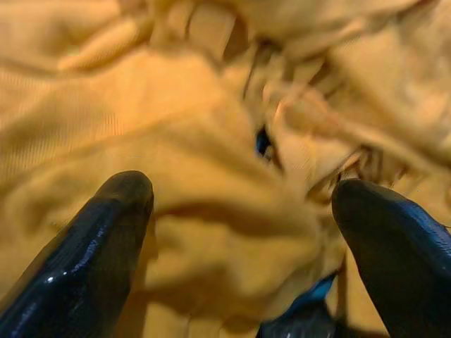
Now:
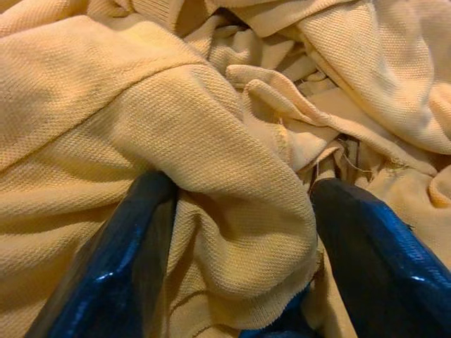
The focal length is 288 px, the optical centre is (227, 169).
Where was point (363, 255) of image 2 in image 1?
on the gripper
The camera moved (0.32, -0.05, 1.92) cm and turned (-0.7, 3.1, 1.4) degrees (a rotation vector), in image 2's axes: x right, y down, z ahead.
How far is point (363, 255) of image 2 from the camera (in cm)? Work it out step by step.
Same point in image 1: it moves with the camera, so can't triangulate
Depth by eye ≈ 7.0 cm
